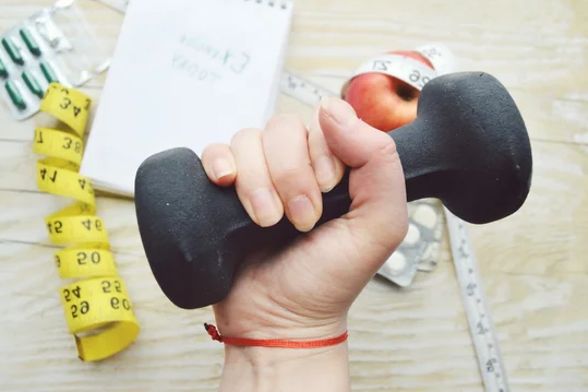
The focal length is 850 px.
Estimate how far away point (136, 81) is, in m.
0.550
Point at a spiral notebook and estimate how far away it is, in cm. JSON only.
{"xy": [186, 70], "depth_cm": 55.2}
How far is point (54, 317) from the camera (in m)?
0.522
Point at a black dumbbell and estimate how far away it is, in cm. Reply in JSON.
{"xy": [430, 154], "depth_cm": 41.1}
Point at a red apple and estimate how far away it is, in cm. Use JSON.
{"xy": [384, 97], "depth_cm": 52.6}
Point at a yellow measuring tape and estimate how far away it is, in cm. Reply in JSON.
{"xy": [81, 234], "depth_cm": 51.8}
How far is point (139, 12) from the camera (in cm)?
55.8
